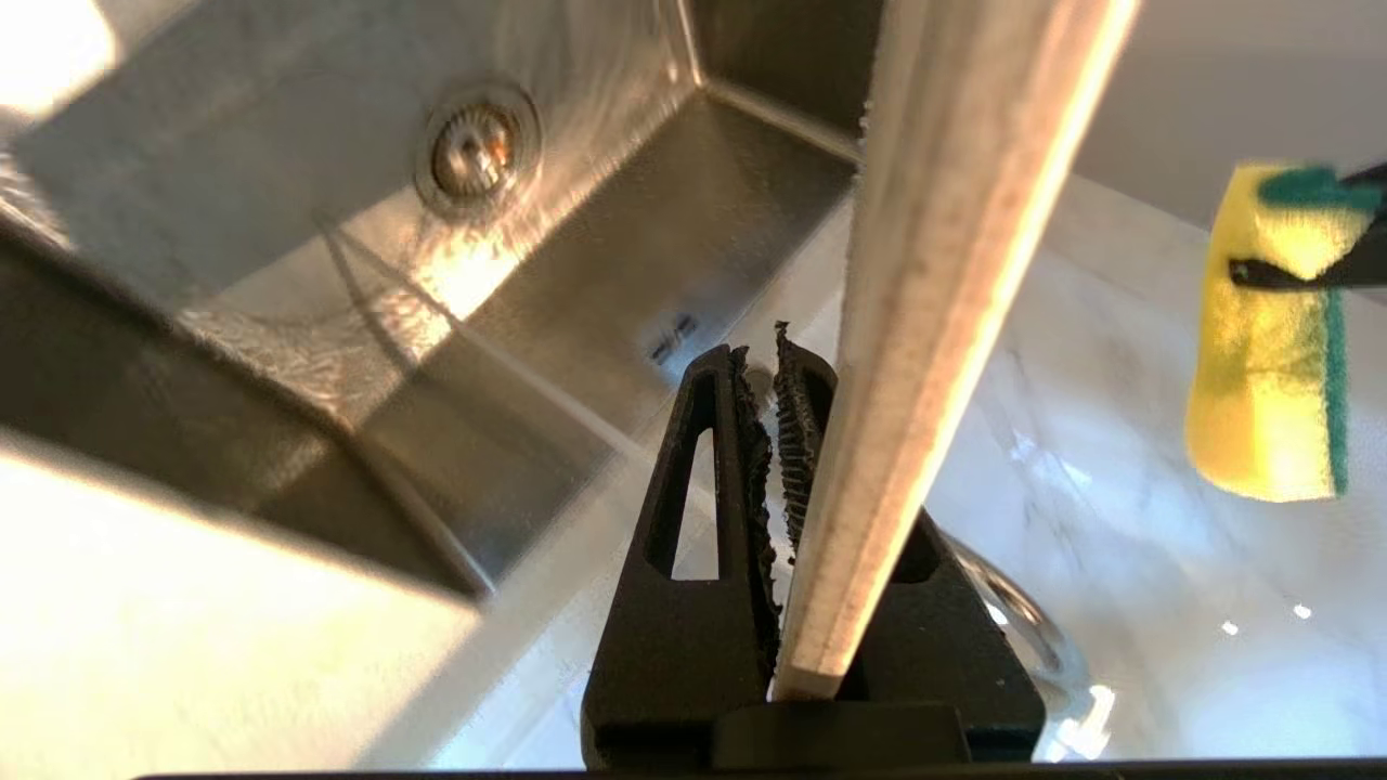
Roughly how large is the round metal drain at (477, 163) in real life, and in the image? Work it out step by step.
True size: about 10.6 cm
Opposite edges: (477, 85), (477, 221)
Size in pixels = 221 - 85 = 136 px
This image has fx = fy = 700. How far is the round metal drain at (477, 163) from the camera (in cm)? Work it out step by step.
Distance from the camera = focal length * true size / size in pixels = 700 * 10.6 / 136 = 54.6 cm
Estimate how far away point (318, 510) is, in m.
0.53
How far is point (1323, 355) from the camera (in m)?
0.17
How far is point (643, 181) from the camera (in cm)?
64.7
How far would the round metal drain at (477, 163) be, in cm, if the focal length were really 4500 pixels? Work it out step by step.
Distance from the camera = focal length * true size / size in pixels = 4500 * 10.6 / 136 = 350.7 cm
